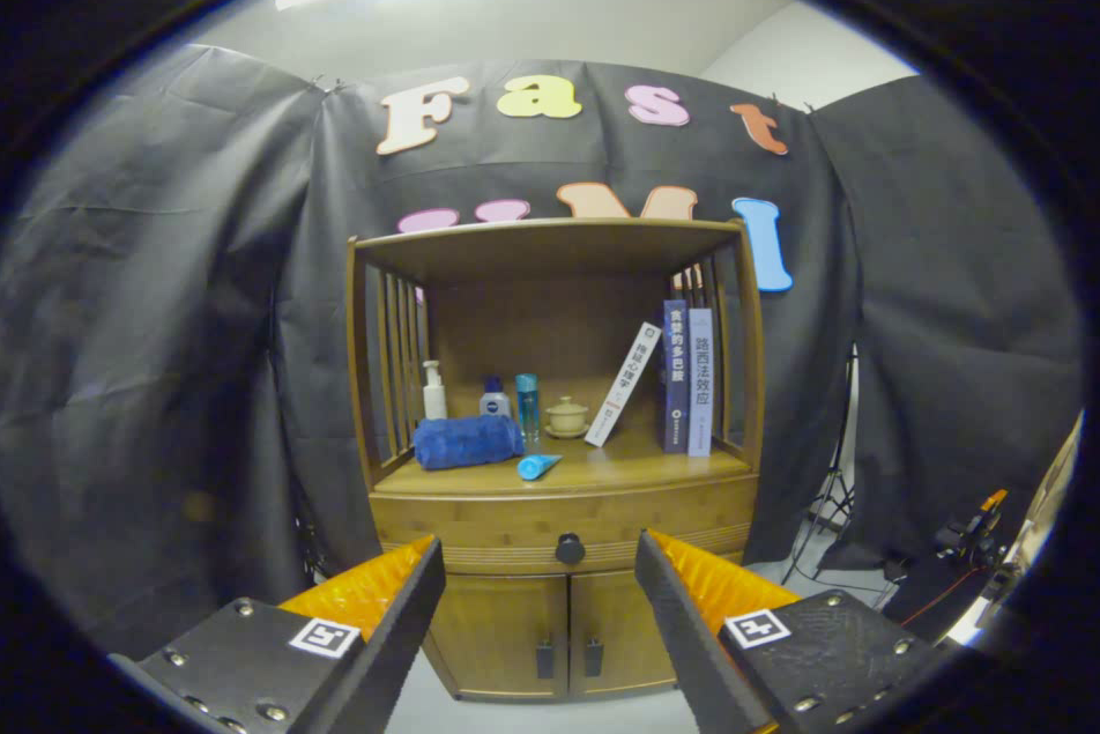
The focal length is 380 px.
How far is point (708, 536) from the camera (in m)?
0.472
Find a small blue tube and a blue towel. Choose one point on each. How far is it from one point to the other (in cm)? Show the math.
Small blue tube: at (534, 465), depth ≈ 49.9 cm
Blue towel: at (462, 442), depth ≈ 57.2 cm
Difference in the image plane ≈ 11.5 cm
Depth difference = 57.2 − 49.9 = 7.3 cm
Total distance = √(difference in the image plane² + depth difference²) = √(11.5² + 7.3²) = 13.6 cm
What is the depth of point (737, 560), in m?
0.473
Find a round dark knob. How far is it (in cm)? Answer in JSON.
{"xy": [570, 548], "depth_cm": 45.9}
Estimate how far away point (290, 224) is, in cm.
68.3
